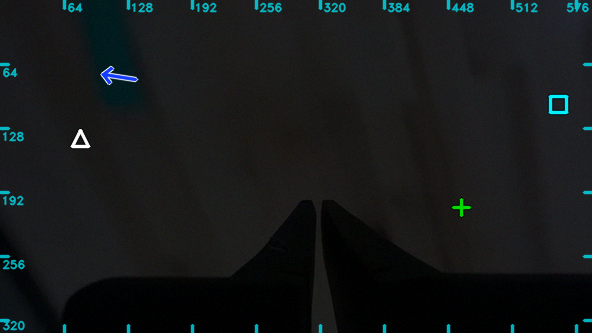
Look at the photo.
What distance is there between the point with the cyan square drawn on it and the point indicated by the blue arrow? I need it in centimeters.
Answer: around 34.0 cm
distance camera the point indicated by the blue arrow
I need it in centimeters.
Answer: around 21.2 cm
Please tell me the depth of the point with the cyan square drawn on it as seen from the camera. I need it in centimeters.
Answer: around 22.9 cm
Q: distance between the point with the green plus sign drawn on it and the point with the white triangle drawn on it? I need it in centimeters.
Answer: around 29.8 cm
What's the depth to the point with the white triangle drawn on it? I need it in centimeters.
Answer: around 22.0 cm
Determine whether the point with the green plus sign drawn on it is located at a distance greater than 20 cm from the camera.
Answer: yes
